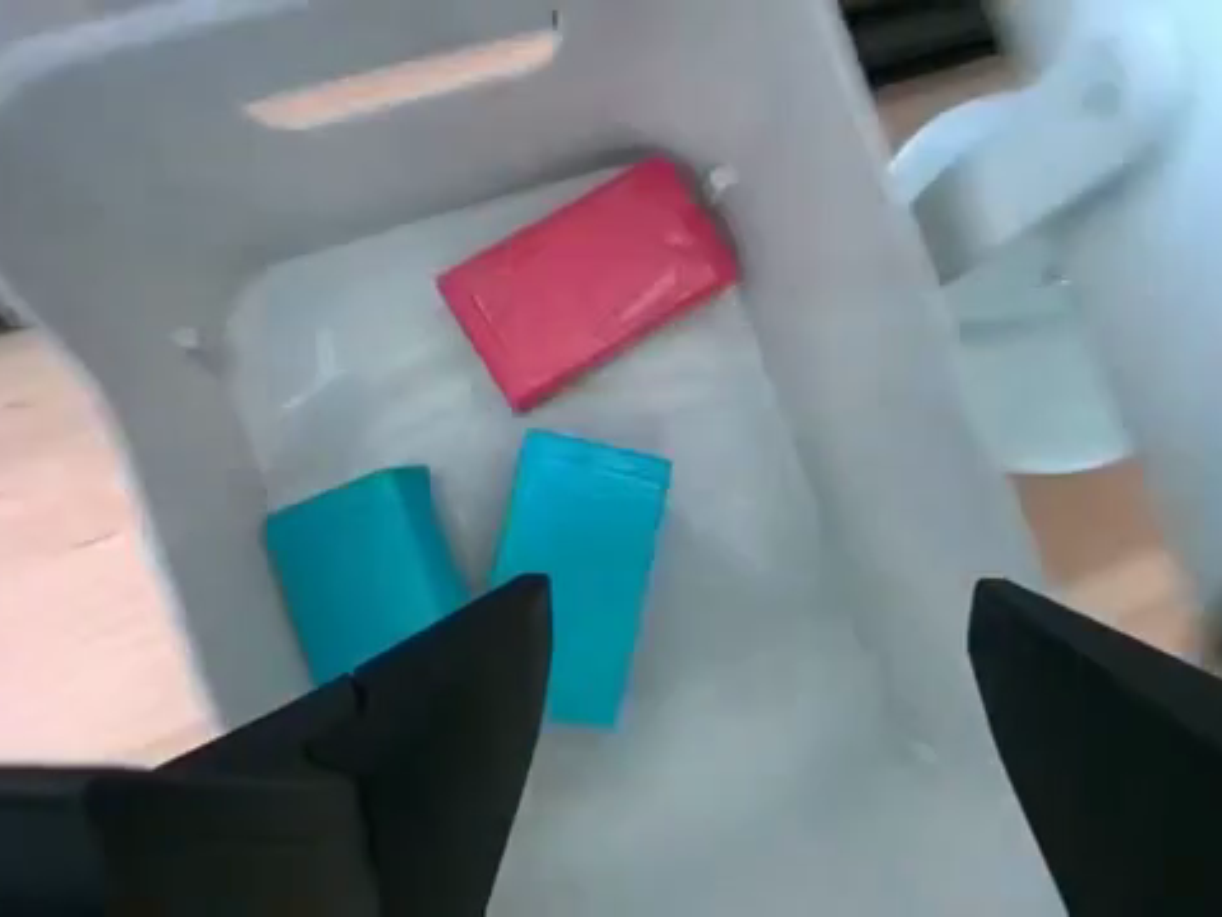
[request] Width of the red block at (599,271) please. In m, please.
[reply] 0.035
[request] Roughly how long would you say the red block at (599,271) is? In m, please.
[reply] 0.061
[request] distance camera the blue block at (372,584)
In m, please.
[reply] 0.172
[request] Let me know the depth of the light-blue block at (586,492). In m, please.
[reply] 0.183
